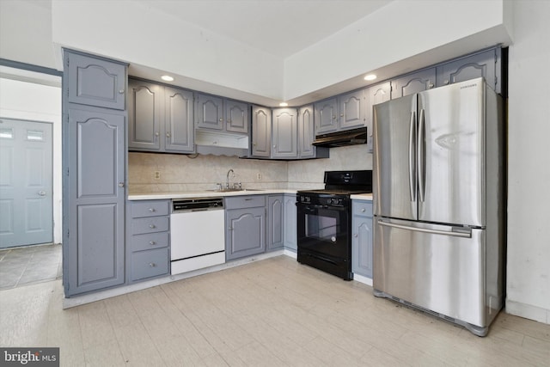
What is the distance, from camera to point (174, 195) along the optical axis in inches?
109

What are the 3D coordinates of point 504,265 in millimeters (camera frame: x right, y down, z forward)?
(1952, 693, 2227)

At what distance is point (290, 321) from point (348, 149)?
239 cm

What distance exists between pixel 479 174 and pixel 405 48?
131 centimetres

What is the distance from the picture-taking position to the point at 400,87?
2.75 metres

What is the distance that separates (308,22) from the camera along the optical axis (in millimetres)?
2818

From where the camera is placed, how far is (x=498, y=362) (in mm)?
1570

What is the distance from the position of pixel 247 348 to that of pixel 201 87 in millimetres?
2727

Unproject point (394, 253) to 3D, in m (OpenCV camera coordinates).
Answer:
(1.04, 0.61, 2.28)

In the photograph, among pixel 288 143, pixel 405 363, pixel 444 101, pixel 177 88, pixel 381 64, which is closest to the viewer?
pixel 405 363

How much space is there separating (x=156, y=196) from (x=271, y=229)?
1598 millimetres

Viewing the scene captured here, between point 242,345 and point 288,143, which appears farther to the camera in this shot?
point 288,143

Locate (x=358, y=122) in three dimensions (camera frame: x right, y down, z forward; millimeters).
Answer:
(1002, -730, 3137)

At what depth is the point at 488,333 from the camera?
1865mm

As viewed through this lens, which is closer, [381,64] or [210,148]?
[381,64]

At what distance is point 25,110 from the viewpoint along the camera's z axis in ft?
13.5

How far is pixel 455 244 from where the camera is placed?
1911 mm

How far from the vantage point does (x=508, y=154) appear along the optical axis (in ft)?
7.18

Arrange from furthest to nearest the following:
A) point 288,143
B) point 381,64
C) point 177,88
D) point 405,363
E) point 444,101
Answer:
point 288,143, point 177,88, point 381,64, point 444,101, point 405,363

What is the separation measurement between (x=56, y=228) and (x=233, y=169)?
3177 millimetres

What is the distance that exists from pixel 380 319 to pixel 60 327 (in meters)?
2.43

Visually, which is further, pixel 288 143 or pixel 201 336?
pixel 288 143

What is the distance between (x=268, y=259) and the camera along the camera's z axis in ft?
11.8
